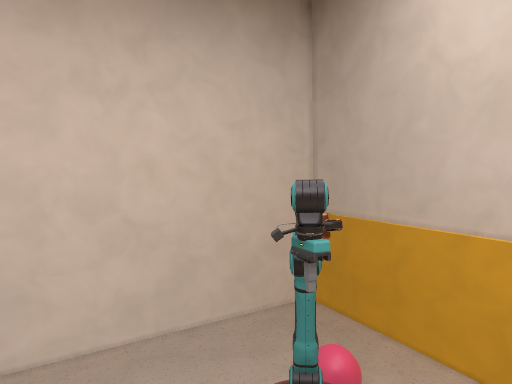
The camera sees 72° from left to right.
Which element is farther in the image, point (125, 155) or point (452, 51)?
point (125, 155)

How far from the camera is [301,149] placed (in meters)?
4.05

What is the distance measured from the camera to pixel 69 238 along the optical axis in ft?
9.57

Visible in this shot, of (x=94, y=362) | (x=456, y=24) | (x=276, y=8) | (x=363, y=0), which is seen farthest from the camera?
(x=276, y=8)

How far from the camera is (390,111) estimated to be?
3.16 metres

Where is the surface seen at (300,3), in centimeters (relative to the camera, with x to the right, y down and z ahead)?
(49.9, -211.5, 394.5)

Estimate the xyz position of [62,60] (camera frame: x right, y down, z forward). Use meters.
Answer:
(-1.557, -1.058, 2.830)

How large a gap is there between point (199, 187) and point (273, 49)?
5.596 ft

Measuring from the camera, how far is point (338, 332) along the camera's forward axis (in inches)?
131.11

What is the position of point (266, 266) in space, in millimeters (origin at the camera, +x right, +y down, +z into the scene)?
(116, 825, 3896)

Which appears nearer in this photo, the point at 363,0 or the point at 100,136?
the point at 100,136

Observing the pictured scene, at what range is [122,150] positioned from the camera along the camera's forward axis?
308.9 centimetres

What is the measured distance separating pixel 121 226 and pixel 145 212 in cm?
23.8

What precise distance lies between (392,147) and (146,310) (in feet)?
8.86

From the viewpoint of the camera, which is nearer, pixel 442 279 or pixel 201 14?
pixel 442 279

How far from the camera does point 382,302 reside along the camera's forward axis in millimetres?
3253

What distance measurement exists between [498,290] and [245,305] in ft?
7.60

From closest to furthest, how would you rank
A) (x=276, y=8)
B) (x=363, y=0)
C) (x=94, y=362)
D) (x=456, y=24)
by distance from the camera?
(x=456, y=24) < (x=94, y=362) < (x=363, y=0) < (x=276, y=8)

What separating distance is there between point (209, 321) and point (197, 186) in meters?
1.39

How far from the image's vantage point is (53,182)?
2.84m

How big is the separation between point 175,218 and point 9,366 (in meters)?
1.72

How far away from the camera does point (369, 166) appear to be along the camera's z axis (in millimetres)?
3407

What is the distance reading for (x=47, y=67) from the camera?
2.78 meters
